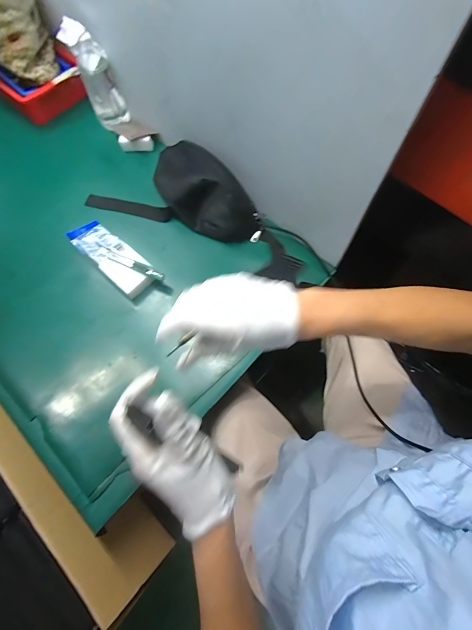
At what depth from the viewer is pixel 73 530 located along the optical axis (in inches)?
21.22

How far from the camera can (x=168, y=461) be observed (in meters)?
0.240

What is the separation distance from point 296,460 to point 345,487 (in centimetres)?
11.2

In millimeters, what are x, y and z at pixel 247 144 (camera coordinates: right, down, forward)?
(22, -312, 567)

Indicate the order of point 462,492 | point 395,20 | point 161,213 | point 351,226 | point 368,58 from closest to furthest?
point 462,492, point 395,20, point 368,58, point 351,226, point 161,213

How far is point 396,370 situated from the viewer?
59.2 cm

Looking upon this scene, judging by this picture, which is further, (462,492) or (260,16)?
(260,16)

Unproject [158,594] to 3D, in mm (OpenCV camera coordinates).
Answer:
(-145, 523, 578)

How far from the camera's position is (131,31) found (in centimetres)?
57.0

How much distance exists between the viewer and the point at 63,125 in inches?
32.28

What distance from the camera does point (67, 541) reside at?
0.524 m

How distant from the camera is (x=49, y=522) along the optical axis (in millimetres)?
533

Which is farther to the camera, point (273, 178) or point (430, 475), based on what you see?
point (273, 178)

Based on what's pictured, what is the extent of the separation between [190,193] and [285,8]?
0.308 meters

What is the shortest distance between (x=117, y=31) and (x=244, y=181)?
0.378 metres

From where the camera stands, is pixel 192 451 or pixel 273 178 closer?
pixel 192 451

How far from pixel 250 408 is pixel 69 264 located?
1.834 feet

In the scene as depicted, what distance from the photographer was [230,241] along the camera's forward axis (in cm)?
65.2

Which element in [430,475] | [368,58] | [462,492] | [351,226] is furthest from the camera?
[351,226]

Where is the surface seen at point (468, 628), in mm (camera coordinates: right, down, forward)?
(111, 150, 148)

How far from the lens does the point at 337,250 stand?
581 millimetres

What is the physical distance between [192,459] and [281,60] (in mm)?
516
